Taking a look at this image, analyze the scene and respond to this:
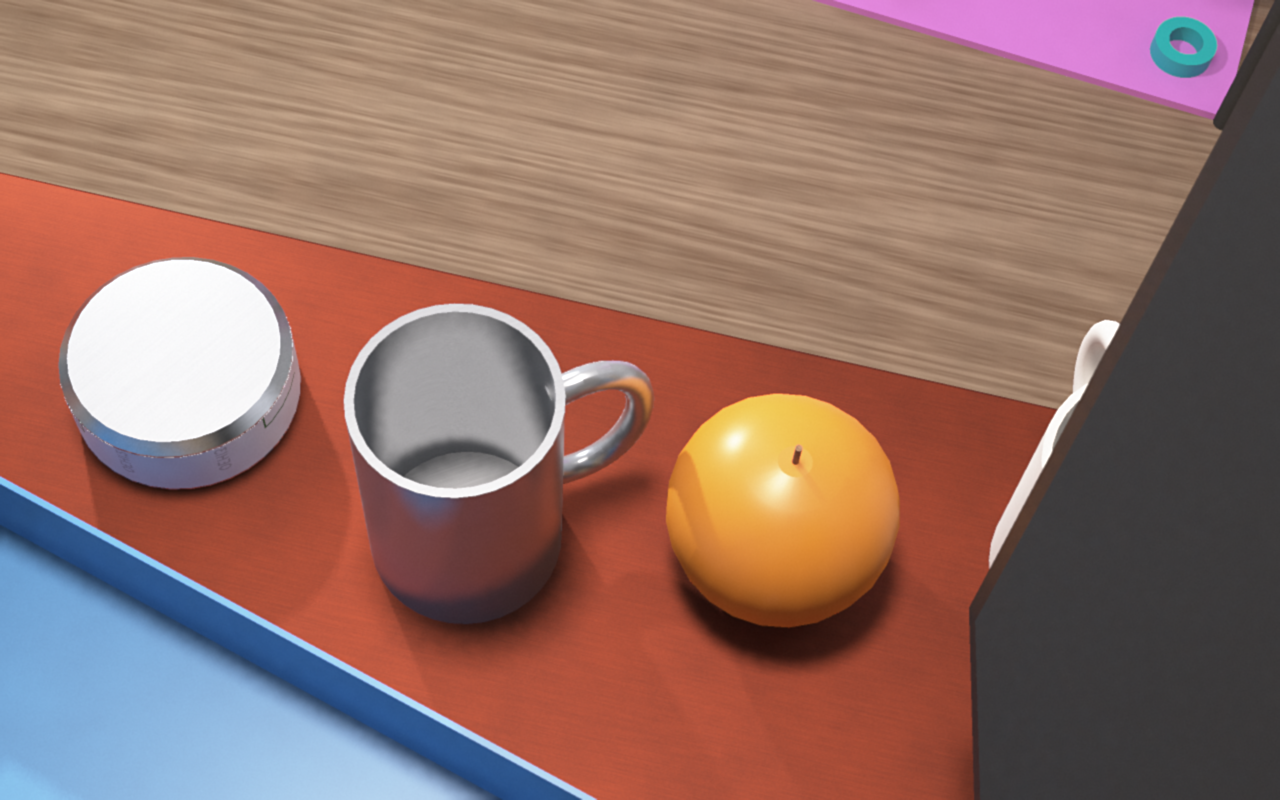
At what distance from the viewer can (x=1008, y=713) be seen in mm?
517

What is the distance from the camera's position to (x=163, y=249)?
0.75m

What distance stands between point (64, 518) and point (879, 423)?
0.30 meters

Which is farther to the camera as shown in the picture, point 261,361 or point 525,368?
point 261,361

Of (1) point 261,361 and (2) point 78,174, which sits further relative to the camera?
(2) point 78,174

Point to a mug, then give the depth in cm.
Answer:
[467,431], 69.4 cm

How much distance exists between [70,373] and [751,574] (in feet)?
0.85

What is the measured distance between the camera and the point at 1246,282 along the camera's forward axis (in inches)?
13.65

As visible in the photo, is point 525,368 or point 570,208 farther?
point 570,208

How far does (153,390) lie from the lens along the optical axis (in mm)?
680

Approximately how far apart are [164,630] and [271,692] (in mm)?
46

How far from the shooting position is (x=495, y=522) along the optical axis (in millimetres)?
610

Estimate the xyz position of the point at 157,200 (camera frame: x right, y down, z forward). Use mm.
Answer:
(-420, -174, 1634)

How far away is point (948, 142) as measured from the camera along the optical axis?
170.5cm

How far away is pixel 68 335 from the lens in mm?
691

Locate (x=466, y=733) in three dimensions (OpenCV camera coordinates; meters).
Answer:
(-0.056, 0.108, 0.606)

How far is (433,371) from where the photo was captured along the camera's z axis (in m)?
0.65

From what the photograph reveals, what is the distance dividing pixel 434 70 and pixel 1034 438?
1.09 m
